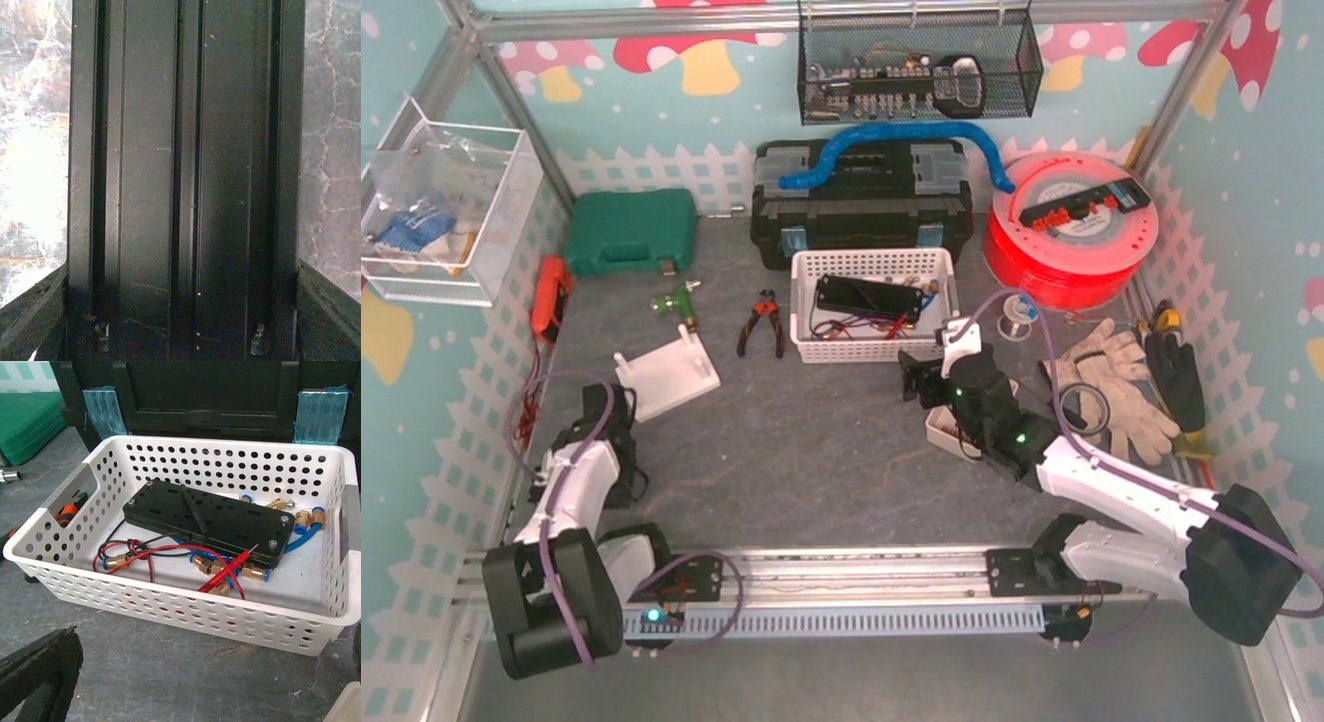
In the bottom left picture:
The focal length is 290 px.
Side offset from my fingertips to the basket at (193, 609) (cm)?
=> 1.3 cm left
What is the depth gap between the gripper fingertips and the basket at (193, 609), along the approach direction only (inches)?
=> 4.3 in
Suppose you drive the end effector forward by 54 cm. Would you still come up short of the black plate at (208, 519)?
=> no
